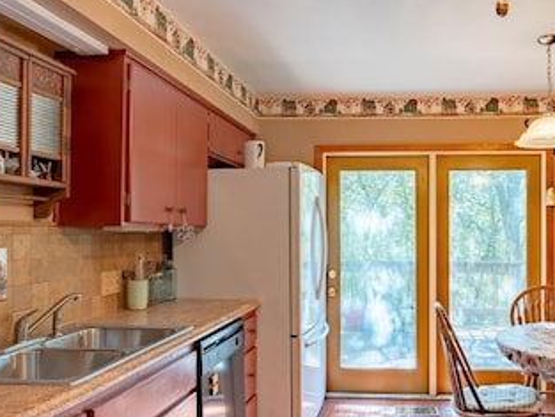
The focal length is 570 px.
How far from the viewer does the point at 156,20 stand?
279cm

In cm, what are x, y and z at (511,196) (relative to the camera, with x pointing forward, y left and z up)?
(421, -181, 10)

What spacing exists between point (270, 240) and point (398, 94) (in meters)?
1.67

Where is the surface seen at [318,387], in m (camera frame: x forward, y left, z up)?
(3.81, -0.28, -1.20)

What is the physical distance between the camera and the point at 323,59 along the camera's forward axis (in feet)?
11.5

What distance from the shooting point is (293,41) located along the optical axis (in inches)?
126

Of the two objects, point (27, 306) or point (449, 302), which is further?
point (449, 302)

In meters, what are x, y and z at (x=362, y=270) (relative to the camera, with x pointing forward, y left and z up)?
(4.43, -0.68, -0.49)

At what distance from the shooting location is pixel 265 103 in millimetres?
4580

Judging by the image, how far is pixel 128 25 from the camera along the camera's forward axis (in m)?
2.53

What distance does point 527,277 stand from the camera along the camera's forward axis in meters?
4.15

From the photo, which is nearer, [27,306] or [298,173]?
[27,306]

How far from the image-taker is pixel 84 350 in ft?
7.45

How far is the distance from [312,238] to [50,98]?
68.0 inches

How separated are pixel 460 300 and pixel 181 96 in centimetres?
254

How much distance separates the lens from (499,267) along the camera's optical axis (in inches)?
166

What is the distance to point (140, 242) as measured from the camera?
3449 millimetres

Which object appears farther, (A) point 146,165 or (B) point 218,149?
(B) point 218,149

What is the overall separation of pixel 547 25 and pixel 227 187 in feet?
6.51

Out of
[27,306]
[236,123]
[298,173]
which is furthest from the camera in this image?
[236,123]

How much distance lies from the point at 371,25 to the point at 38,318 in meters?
2.01

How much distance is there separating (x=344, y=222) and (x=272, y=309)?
4.22ft

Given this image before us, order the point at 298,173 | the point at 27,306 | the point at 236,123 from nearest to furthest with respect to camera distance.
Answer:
the point at 27,306 < the point at 298,173 < the point at 236,123
